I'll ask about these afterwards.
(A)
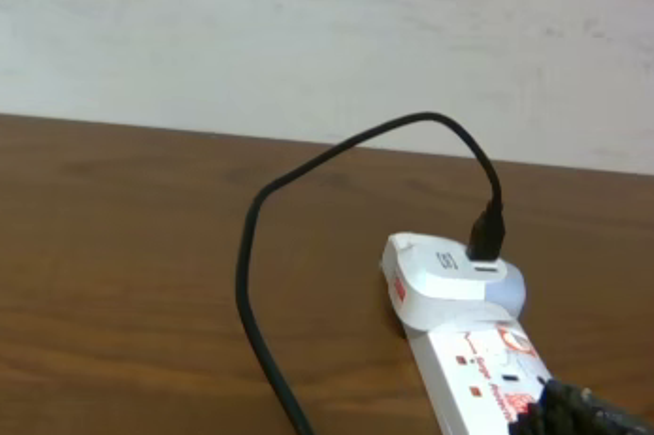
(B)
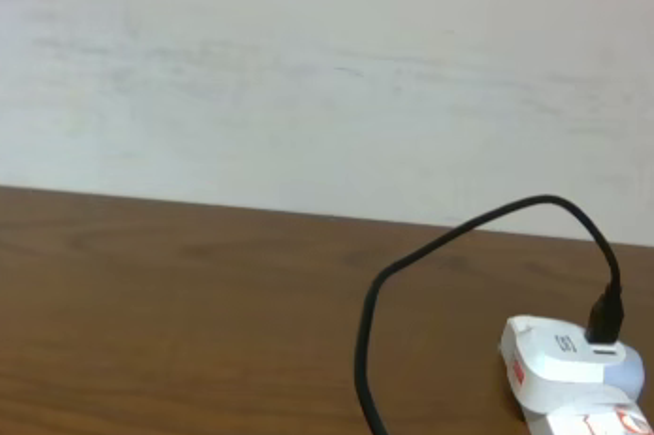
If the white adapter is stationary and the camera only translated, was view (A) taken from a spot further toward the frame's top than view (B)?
No
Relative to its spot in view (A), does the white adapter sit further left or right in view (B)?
Right
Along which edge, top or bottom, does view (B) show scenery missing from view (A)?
Top
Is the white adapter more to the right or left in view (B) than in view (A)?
Right
